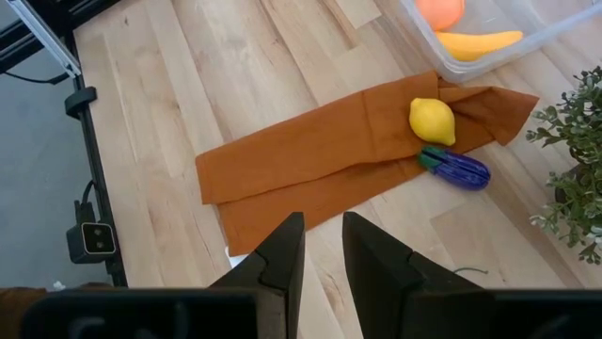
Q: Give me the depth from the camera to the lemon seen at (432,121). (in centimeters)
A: Around 32.8 centimeters
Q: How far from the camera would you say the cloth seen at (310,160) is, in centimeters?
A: Around 37.9 centimeters
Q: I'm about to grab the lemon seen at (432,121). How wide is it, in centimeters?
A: Around 4.7 centimeters
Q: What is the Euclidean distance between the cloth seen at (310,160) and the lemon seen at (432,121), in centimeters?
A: Around 14.5 centimeters
